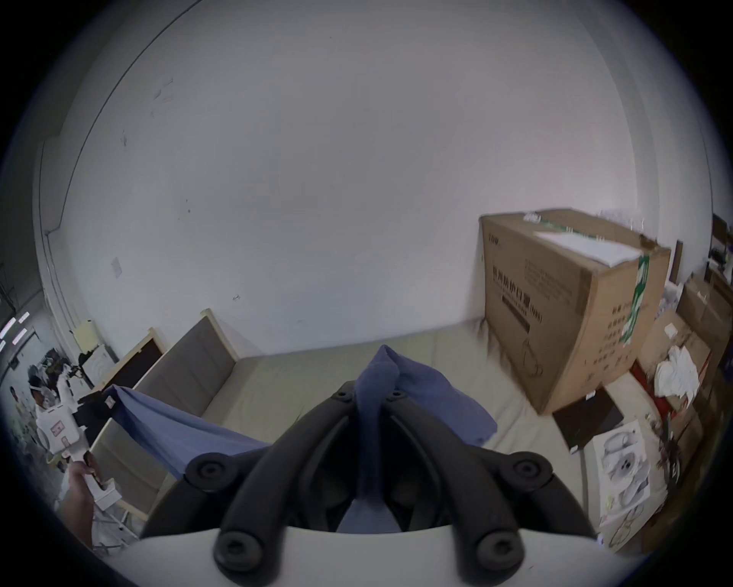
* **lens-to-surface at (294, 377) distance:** 95.5cm
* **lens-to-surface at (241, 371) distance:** 108.4cm
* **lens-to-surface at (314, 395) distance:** 82.3cm
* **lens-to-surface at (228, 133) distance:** 66.2cm
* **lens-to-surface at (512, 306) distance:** 66.6cm
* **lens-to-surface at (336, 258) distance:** 91.1cm
